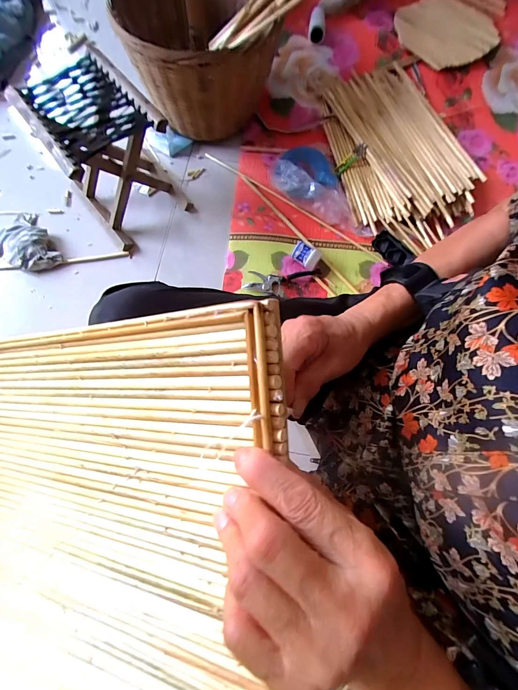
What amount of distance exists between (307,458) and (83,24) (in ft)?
4.44

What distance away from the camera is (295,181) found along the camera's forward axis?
775 millimetres

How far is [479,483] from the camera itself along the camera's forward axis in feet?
0.54

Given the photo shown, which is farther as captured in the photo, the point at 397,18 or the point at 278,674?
the point at 397,18

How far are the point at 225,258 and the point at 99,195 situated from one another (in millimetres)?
397

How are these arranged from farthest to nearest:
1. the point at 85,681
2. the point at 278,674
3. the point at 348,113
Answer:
the point at 348,113 > the point at 85,681 > the point at 278,674

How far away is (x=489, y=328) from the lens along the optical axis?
179 mm

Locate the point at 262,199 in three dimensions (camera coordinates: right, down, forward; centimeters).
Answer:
(0.8, -38.2, 82.1)

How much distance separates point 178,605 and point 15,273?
903mm

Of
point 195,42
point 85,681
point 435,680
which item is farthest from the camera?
point 195,42

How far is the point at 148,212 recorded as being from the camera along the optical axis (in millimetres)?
847

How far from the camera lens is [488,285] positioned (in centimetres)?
18.9

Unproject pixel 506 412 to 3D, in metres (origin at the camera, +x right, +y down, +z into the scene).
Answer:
(0.132, 0.037, 0.163)

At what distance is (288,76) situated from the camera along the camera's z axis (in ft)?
3.13

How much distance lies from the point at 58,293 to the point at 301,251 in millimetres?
617

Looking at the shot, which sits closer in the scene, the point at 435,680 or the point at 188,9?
the point at 435,680

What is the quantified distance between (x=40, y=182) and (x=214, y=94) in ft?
1.74

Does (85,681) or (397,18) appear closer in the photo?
(85,681)

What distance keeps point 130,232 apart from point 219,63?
0.42 meters

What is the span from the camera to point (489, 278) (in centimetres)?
19.0

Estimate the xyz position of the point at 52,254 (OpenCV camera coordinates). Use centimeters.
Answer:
(-51.7, -22.4, 76.9)

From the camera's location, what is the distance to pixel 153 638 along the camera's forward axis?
203mm

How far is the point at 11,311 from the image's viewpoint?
0.79 m
